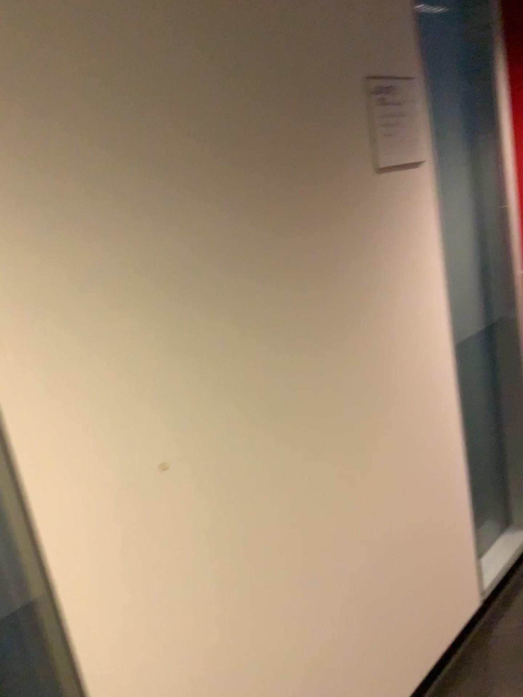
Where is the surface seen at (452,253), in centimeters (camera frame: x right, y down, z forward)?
(59, -27, 179)

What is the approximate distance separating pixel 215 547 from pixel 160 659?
0.68ft

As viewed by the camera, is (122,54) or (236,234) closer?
(122,54)

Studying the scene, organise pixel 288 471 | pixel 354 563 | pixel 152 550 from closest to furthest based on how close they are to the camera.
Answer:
pixel 152 550 → pixel 288 471 → pixel 354 563

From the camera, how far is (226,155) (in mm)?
1074

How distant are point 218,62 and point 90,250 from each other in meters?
0.44

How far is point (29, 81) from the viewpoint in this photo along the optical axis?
32.8 inches

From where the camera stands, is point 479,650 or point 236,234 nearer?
point 236,234

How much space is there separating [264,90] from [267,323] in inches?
18.0

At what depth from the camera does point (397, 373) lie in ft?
4.87

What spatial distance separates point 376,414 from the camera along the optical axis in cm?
143

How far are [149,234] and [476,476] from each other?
1.38m

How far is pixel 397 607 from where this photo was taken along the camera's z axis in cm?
154

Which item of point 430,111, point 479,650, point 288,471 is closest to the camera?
point 288,471

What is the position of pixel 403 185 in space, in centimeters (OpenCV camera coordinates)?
(36, -40, 147)

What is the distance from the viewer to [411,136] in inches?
58.5

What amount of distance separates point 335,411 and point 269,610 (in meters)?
0.44

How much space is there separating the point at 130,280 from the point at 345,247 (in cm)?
57

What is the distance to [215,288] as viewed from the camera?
1.07m

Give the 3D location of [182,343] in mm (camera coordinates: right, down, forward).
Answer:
(-137, 4, 1024)

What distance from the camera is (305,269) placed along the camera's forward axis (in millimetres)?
1233

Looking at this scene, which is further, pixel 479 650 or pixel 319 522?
pixel 479 650

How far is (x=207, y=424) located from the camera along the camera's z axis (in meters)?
1.07
